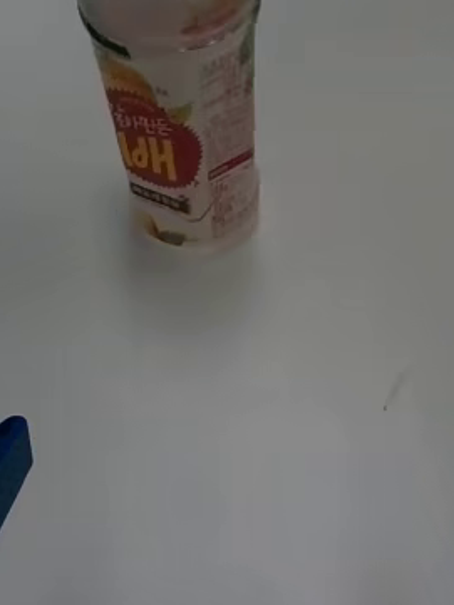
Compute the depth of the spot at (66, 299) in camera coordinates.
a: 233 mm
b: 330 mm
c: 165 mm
b
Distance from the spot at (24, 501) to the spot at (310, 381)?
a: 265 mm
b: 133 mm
b
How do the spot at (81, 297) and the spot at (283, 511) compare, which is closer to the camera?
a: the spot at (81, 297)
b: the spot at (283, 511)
b
